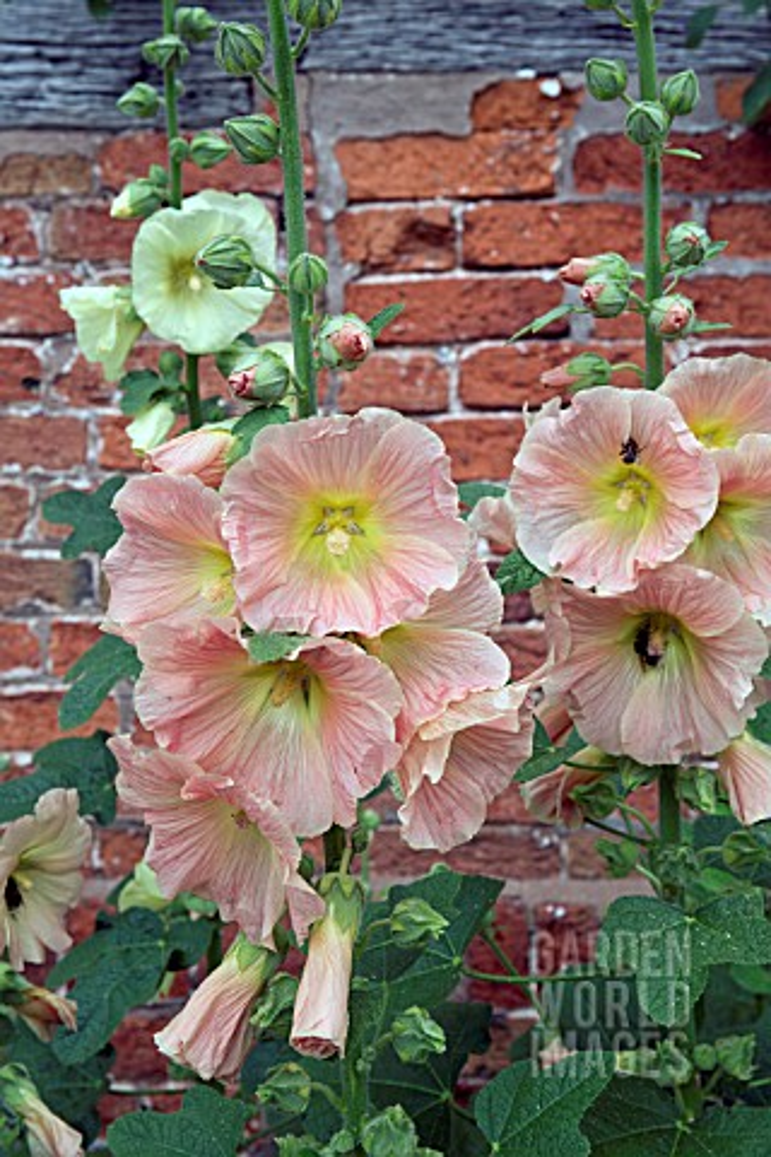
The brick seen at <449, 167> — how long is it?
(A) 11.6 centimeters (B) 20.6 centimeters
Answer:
(B) 20.6 centimeters
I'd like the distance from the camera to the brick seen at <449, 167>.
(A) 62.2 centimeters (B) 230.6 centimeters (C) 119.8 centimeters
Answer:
(B) 230.6 centimeters
